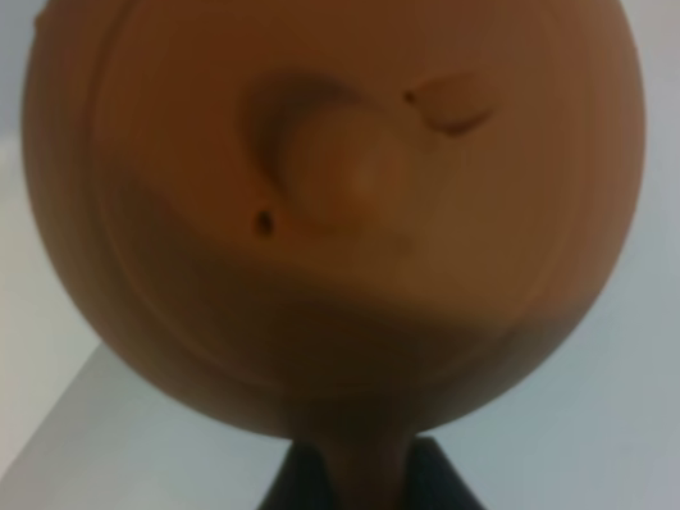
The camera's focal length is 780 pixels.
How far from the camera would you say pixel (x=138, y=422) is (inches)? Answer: 15.3 inches.
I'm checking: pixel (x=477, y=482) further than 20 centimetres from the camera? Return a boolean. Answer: True
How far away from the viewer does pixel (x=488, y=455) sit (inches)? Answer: 14.0 inches.
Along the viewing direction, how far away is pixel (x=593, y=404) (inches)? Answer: 12.9 inches.
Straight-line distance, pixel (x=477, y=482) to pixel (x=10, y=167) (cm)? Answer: 24.0 centimetres.
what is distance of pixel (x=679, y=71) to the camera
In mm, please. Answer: 282 millimetres.
